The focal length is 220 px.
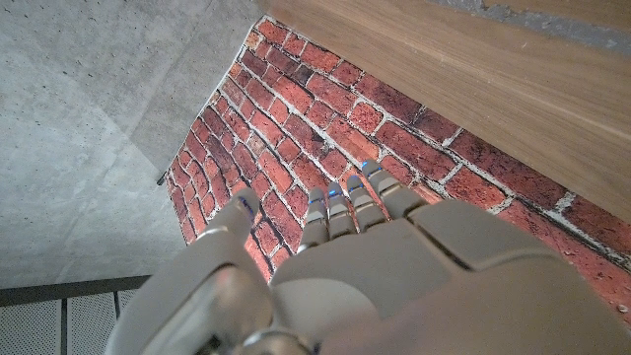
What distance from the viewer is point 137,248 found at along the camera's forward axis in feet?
4.042

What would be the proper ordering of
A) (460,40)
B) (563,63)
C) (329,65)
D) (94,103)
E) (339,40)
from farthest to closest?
(94,103)
(329,65)
(339,40)
(460,40)
(563,63)

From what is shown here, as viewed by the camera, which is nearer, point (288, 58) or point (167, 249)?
point (288, 58)

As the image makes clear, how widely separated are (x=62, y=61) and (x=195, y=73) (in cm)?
37.8

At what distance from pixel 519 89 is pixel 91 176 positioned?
133.2 cm

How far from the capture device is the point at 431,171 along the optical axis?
468 mm

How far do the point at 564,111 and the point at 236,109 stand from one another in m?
0.886

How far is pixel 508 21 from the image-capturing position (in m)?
0.227

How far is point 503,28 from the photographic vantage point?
0.236 meters

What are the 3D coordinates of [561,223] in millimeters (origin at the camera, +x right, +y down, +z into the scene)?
(409, 60, 358)

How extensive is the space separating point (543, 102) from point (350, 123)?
0.383 metres

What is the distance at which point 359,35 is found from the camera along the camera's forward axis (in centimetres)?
47.3

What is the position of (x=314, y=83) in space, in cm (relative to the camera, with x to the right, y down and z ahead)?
(1.0, -29.3, 70.0)

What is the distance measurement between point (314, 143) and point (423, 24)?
38.5 cm

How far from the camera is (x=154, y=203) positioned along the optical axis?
1.129 meters

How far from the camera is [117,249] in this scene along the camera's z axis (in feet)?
3.849

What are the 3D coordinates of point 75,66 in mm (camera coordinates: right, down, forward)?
(-761, -347, 709)

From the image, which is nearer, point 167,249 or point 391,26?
point 391,26

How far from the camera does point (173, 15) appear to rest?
0.773 m

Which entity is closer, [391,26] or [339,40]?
[391,26]

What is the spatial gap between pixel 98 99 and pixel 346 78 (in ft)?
2.874

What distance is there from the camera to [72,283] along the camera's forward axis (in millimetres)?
1135

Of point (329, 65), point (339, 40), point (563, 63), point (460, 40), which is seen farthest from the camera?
point (329, 65)
